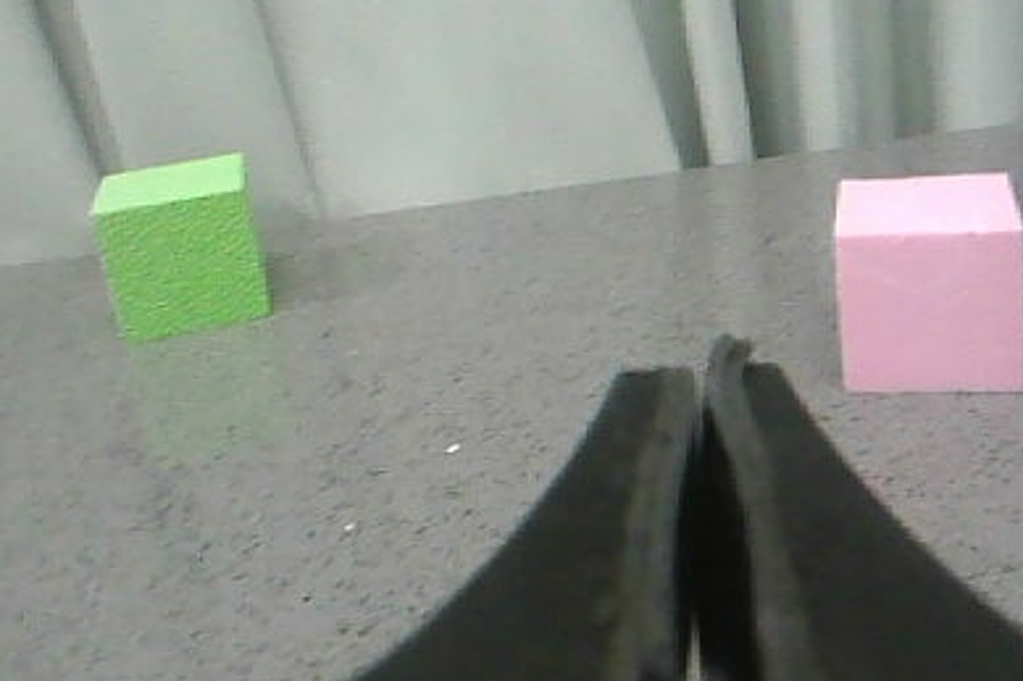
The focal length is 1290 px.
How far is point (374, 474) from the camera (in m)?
0.429
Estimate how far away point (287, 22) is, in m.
0.679
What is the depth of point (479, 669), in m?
0.069
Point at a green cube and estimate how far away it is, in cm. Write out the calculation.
Location: (177, 230)
Edges: (164, 167), (195, 330)
Size in pixels = √((195 − 164)² + (330 − 167)²) = 166 px
True size ≈ 7.5 cm
Depth = focal length × true size ÷ size in pixels = 1290 × 7.5 ÷ 166 = 58.3 cm
